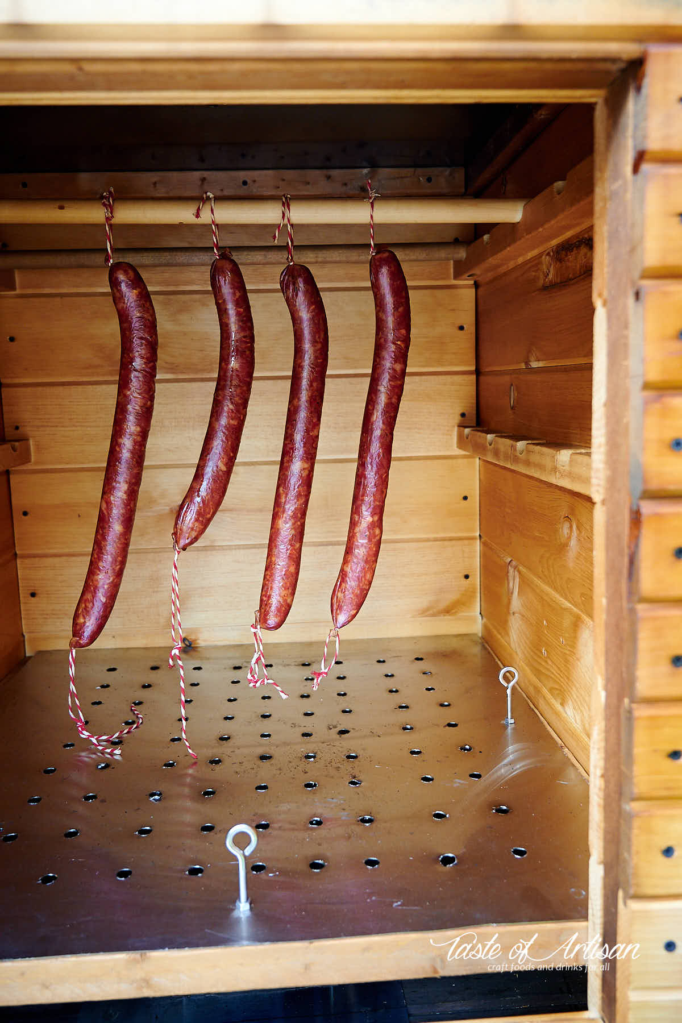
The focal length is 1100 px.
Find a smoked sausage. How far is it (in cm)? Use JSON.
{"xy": [121, 453], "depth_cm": 98.4}
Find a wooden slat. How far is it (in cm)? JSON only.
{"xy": [245, 503], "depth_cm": 126.3}
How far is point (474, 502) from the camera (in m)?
1.288
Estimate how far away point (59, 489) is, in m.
1.251
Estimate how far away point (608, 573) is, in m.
0.756
